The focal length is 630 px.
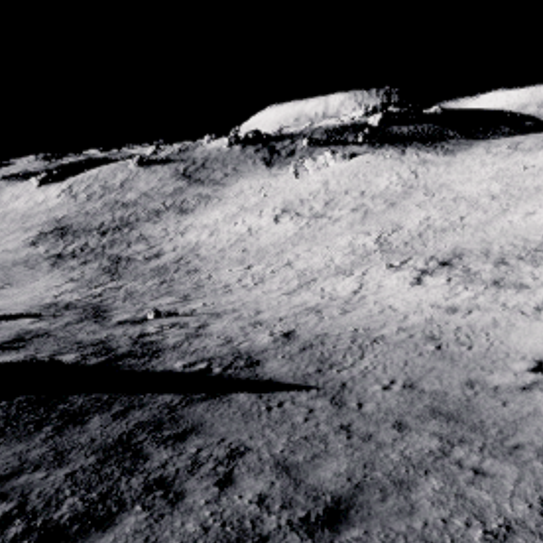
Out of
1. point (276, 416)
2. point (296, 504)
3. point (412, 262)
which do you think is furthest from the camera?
point (412, 262)

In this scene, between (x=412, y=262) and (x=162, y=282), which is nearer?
(x=412, y=262)

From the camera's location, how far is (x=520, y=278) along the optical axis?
26441mm

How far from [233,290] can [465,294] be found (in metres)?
15.1

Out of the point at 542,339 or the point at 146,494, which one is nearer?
the point at 146,494

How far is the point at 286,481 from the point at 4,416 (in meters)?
6.84

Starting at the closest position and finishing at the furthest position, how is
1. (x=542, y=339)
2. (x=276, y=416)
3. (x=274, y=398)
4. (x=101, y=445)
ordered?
(x=101, y=445), (x=276, y=416), (x=274, y=398), (x=542, y=339)

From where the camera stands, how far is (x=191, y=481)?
10.5 meters

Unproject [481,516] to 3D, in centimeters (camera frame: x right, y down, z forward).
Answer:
(288, 342, 956)

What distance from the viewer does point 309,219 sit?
5851 cm

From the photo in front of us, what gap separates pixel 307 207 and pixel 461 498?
54.6 metres

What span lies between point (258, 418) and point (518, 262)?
19796 mm

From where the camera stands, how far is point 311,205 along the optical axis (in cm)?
6389

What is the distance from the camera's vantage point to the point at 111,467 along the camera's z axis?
434 inches

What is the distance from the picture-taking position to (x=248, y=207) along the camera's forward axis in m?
73.5

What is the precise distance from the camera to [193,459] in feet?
37.5

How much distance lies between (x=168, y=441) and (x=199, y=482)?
1.96 m

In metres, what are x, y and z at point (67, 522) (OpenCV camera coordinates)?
(-2.98, 3.61, 9.09)

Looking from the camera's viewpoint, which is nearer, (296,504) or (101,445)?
(296,504)

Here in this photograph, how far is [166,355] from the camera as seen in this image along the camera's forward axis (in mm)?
19592

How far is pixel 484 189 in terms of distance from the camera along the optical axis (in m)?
49.2

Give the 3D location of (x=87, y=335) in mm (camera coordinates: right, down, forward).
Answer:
(-7307, 2486, 24281)

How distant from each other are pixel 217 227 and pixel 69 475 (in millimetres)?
56963
